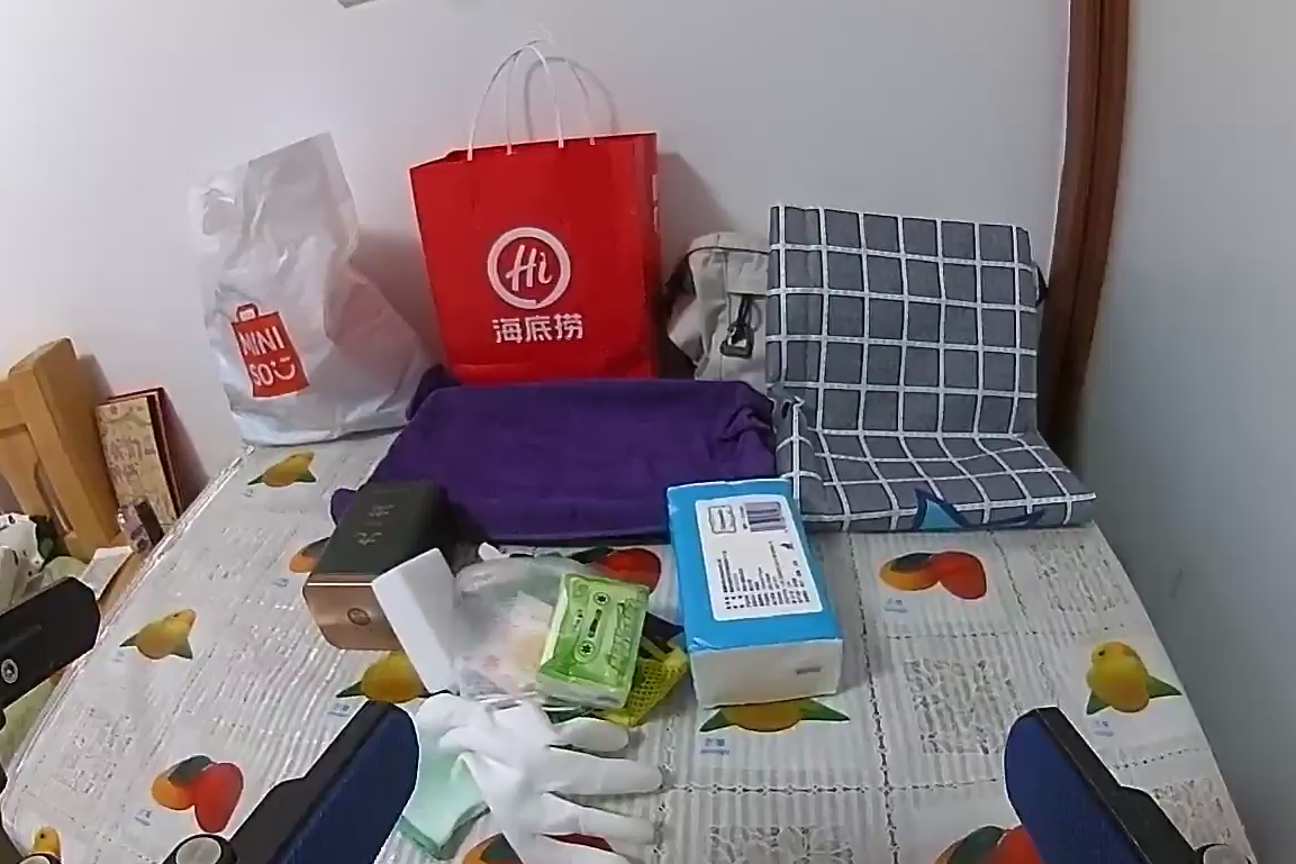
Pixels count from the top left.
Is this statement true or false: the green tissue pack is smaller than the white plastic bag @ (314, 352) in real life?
true
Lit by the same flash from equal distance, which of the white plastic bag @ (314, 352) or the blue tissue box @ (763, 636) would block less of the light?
the blue tissue box
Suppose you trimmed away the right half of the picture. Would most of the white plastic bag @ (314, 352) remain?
yes
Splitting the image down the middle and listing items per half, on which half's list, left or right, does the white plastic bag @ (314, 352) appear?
left
